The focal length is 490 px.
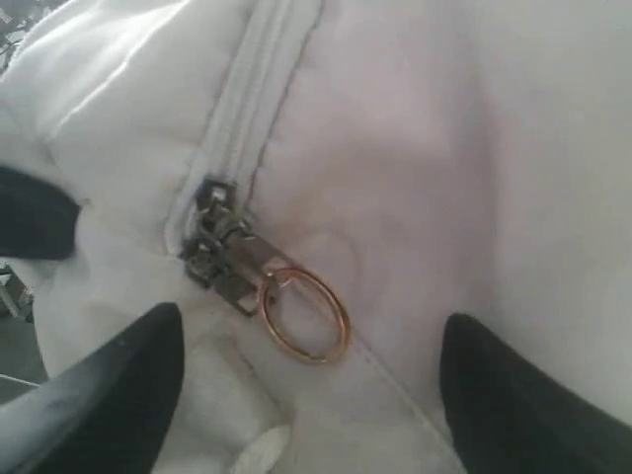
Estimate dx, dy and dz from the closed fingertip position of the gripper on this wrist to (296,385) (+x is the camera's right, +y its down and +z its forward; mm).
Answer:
(-5, 16, 17)

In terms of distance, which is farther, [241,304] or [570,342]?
[241,304]

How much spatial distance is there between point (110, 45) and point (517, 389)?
11.9 cm

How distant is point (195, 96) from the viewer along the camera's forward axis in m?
0.114

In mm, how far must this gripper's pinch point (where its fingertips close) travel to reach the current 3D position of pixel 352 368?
17

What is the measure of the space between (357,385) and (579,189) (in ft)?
0.236

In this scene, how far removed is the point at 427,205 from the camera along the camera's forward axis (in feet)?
0.389

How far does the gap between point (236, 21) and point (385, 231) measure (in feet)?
0.200

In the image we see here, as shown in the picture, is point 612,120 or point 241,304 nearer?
point 612,120

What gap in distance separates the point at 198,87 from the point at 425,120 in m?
0.053

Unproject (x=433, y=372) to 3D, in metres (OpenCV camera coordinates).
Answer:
(0.029, 0.039, 0.122)

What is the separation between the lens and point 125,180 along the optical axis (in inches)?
4.72

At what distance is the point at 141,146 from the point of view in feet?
0.381

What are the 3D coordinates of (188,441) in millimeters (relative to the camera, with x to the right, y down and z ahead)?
(-35, 63, 136)

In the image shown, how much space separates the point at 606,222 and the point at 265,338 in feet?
0.298

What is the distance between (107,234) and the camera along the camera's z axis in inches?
5.68

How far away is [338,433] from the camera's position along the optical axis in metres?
0.132

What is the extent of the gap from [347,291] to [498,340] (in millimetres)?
40

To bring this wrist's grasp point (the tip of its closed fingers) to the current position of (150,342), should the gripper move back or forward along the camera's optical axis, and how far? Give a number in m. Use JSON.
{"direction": "back", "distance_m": 0.023}

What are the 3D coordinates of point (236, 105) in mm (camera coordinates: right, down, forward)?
(-19, -26, 116)

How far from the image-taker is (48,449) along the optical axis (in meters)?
0.061

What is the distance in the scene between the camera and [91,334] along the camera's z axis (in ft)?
0.488

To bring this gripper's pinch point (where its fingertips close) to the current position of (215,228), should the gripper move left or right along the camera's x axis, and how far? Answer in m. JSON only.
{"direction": "left", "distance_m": 0.025}

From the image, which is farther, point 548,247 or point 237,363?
point 237,363

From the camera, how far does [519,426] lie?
8.2cm
